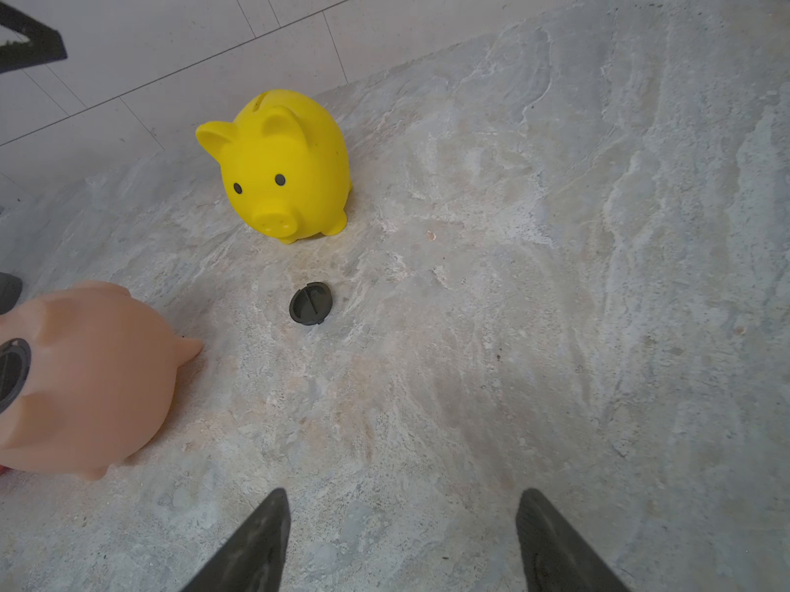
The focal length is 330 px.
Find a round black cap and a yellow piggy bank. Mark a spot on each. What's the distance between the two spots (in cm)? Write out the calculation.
Round black cap: pixel (310, 305), depth: about 27.3 cm
Yellow piggy bank: pixel (281, 153), depth: about 24.1 cm
Gap in the image plane: about 10.3 cm
Depth gap = 27.3 - 24.1 = 3.2 cm
Total distance = sqrt(gap in the image plane^2 + depth gap^2) = sqrt(10.3^2 + 3.2^2) = 10.8 cm
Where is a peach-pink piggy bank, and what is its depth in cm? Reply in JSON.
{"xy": [73, 362], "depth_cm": 19.3}
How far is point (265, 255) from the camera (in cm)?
33.1
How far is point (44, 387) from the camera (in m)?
0.18
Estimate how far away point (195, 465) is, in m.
0.24
